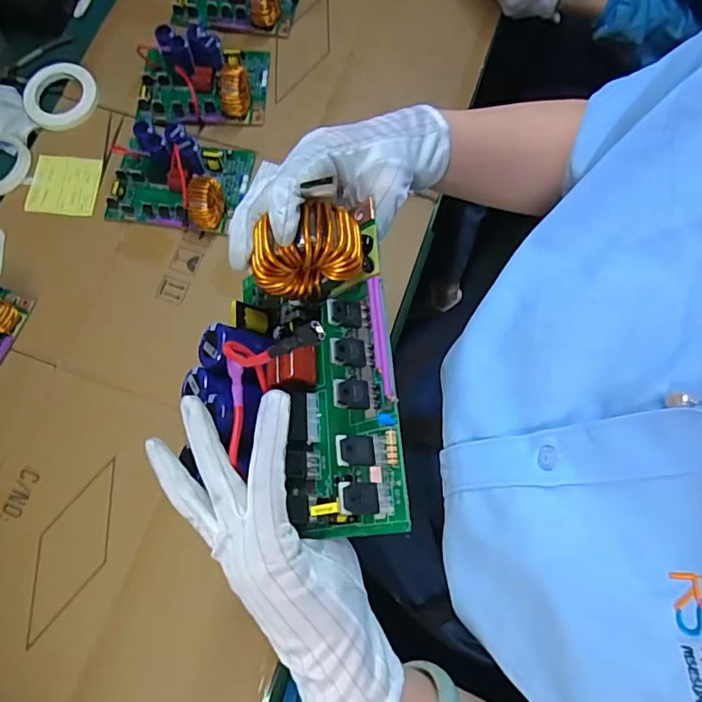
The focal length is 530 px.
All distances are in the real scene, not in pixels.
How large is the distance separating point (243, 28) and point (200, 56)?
11.3 centimetres

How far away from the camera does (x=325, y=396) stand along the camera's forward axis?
325 millimetres

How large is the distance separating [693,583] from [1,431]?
736 millimetres

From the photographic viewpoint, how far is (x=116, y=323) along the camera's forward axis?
27.67 inches

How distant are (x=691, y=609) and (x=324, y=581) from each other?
0.161 meters

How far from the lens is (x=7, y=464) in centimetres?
64.9

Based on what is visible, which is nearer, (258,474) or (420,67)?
(258,474)

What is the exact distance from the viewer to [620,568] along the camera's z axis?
247 millimetres

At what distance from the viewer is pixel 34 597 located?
24.13 inches

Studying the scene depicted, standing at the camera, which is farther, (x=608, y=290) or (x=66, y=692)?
(x=66, y=692)

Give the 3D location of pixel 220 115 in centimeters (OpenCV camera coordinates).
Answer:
(-19.5, -34.6, 76.6)

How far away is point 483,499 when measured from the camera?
30.9cm

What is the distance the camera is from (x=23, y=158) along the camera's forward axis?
2.444ft

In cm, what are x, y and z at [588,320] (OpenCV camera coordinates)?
(12.3, -1.6, 28.8)

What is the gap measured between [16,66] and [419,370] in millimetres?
832

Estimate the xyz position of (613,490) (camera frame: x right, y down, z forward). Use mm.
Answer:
(120, 65, 256)

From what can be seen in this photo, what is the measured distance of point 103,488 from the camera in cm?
63.7

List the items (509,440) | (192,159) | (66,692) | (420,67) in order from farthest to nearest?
(420,67)
(192,159)
(66,692)
(509,440)

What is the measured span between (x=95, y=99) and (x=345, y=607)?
2.693ft

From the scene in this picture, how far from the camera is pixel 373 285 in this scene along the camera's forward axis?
0.314 m

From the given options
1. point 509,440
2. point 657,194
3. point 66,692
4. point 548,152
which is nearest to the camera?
point 657,194

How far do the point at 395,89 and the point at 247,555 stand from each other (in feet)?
2.617

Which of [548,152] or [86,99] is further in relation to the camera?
[86,99]
